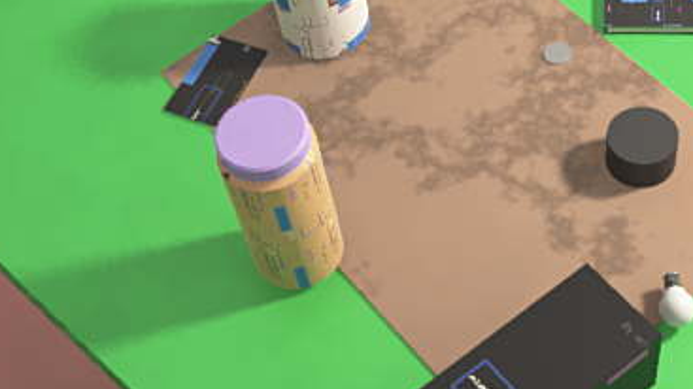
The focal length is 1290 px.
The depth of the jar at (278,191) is 83.8 cm.
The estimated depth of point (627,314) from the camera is 81.6 cm.
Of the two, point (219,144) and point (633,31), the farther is point (633,31).
